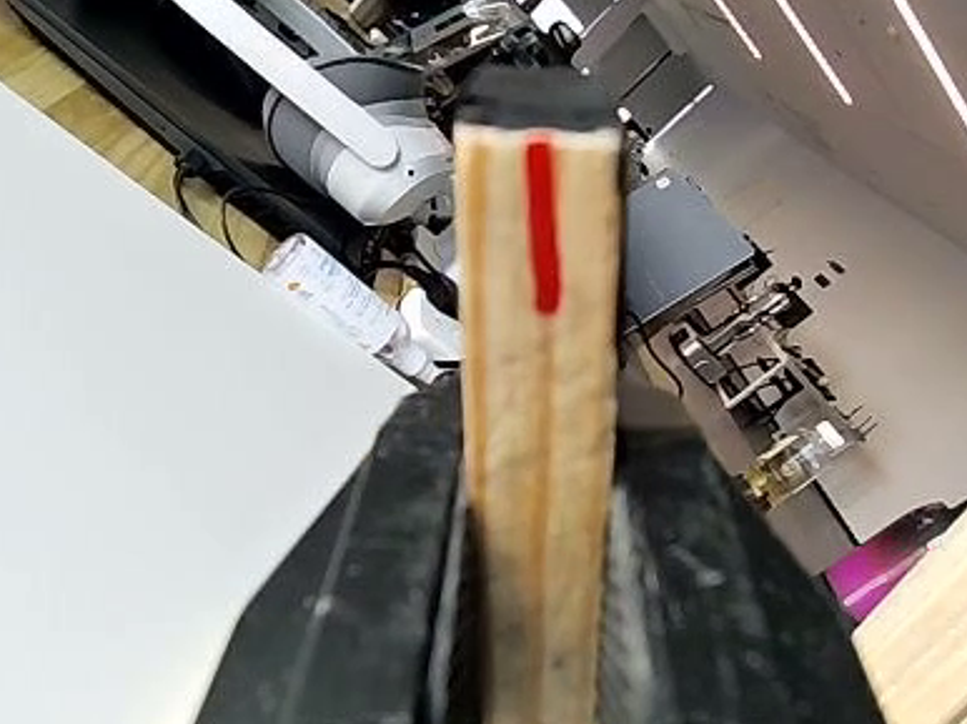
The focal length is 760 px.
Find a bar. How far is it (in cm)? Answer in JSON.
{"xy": [537, 324], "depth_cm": 6.4}
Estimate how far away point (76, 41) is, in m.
0.45
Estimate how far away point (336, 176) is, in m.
0.52
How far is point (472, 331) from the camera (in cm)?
6.4
